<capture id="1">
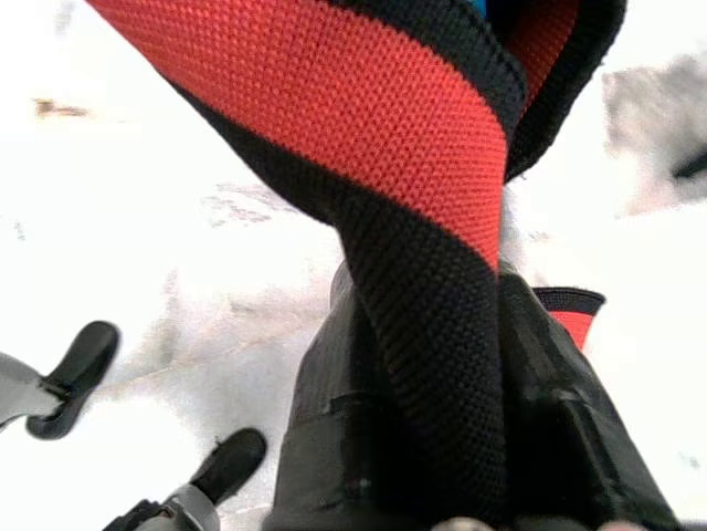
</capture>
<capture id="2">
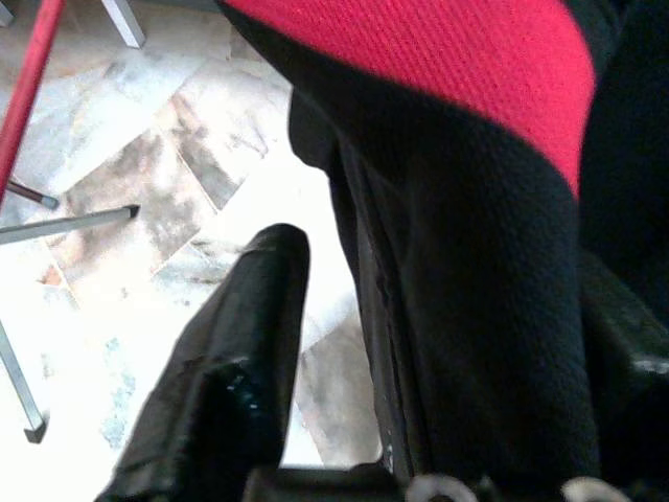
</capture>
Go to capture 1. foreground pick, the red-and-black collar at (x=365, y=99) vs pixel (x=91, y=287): red-and-black collar at (x=365, y=99)
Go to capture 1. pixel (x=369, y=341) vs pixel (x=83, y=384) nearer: pixel (x=369, y=341)
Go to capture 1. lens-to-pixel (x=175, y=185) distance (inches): 32.3
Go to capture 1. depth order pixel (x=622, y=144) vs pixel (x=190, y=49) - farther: pixel (x=622, y=144)
